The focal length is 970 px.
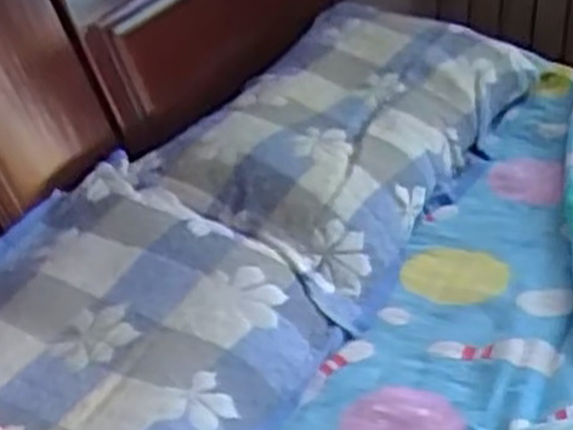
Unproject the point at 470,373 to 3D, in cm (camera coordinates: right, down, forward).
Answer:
(21.6, 18.6, 111.9)

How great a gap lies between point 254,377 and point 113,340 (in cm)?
16.3

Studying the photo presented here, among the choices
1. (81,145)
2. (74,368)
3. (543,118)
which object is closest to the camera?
(74,368)

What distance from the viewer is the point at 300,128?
4.471 feet

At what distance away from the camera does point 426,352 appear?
115.5cm

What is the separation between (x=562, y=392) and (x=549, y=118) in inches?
22.42

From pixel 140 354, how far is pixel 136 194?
10.72 inches

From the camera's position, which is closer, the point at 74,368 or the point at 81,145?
the point at 74,368

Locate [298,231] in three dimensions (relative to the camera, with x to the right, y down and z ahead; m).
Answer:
(0.015, 0.022, 1.236)

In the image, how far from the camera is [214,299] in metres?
1.142

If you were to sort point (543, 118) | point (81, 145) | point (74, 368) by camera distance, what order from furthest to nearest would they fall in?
point (543, 118) > point (81, 145) > point (74, 368)

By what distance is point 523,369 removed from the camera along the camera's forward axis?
110.6 centimetres

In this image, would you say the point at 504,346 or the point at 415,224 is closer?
the point at 504,346

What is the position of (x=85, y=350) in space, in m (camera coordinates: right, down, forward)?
(-0.222, 0.151, 1.080)

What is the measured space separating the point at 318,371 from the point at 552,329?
29.2 centimetres

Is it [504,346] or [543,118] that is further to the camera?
[543,118]

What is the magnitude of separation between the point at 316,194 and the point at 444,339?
25.2cm

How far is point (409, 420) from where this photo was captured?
1.074m

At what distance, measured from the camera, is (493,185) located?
1451 mm

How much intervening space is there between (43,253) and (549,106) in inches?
32.15

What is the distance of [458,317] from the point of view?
1204mm

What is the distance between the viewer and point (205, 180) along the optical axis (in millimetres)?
1301

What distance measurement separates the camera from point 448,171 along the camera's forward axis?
4.666ft
